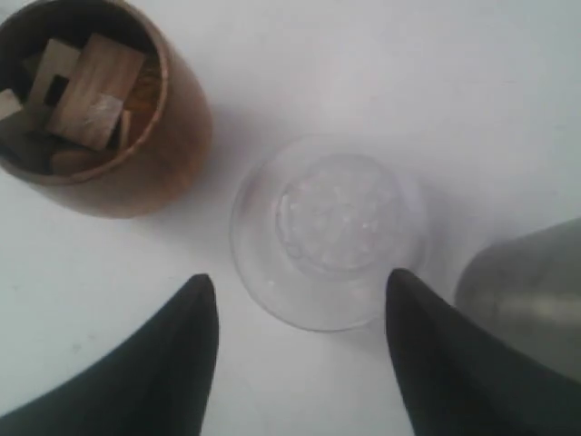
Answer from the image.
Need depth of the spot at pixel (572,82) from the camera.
236 millimetres.
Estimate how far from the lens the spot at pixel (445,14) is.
241 millimetres.
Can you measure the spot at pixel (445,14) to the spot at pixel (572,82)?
75 millimetres.
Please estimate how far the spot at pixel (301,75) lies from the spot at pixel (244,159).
54 millimetres.
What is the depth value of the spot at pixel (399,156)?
227 millimetres.
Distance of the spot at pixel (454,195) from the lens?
224 millimetres.
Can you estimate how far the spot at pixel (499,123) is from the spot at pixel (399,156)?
55 millimetres.
